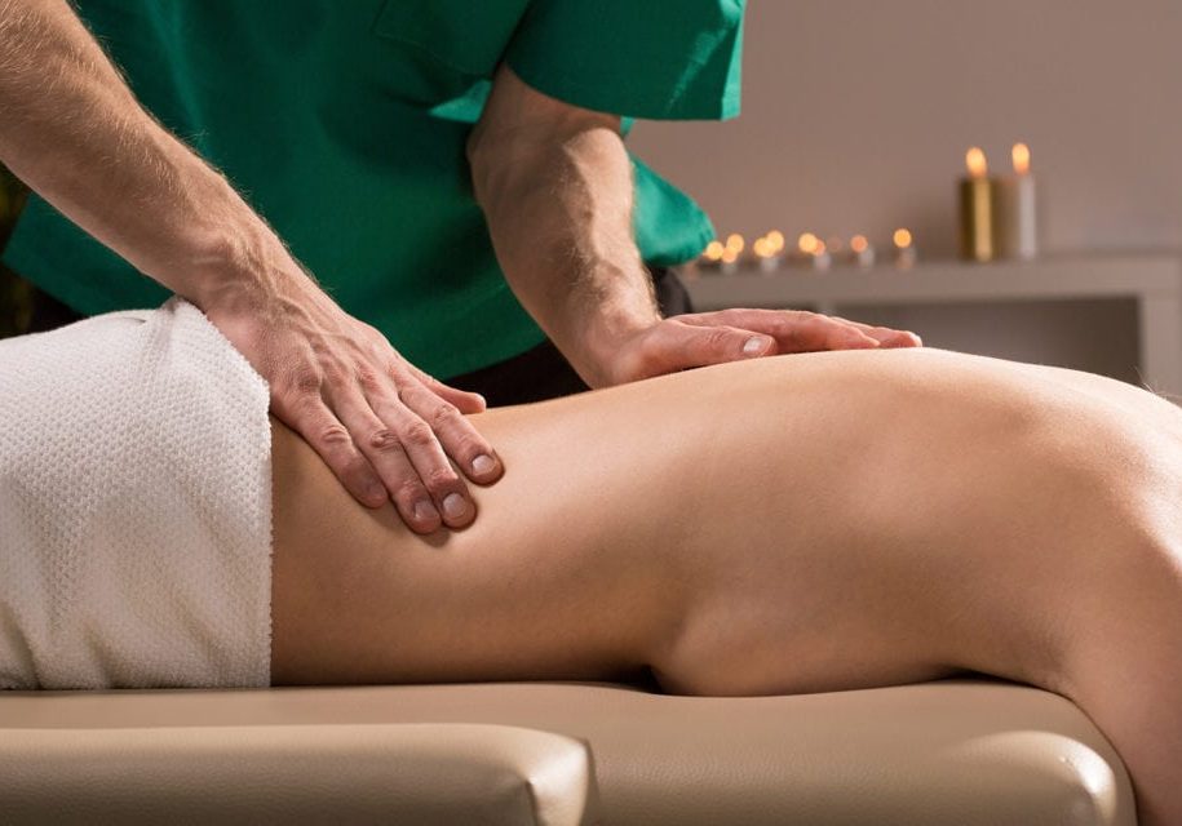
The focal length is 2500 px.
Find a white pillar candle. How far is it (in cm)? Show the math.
Position in the image: (1017, 211)
Endpoints: (1016, 257), (1018, 143)
Size in the image = √((1018 − 1016)² + (257 − 143)²) = 114 px
Actual size ≈ 14.0 cm
Distance from the camera = focal length × actual size / size in the image = 2500 × 14.0 / 114 = 307.0 cm
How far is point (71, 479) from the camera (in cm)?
105.5
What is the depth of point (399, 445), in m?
1.116
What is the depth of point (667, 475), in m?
1.058
